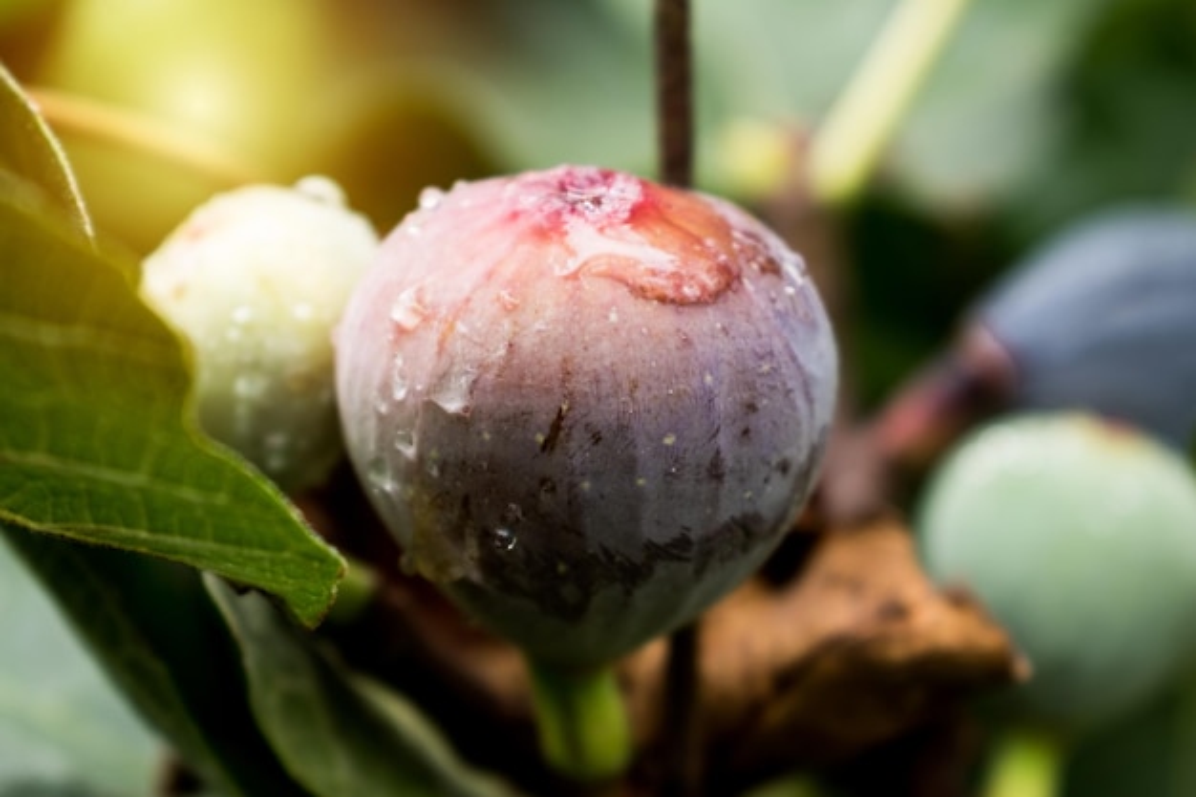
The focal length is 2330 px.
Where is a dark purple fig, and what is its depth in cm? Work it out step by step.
Pixel: (585, 400)
Edges: (352, 301), (803, 499)
Size in pixels = √((803 - 352)² + (499 - 301)²) = 493 px
True size ≈ 4.4 cm
Distance = focal length · true size / size in pixels = 2330 · 4.4 / 493 = 20.8 cm
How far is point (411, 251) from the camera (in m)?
0.21
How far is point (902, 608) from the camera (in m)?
0.28
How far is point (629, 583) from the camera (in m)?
0.21
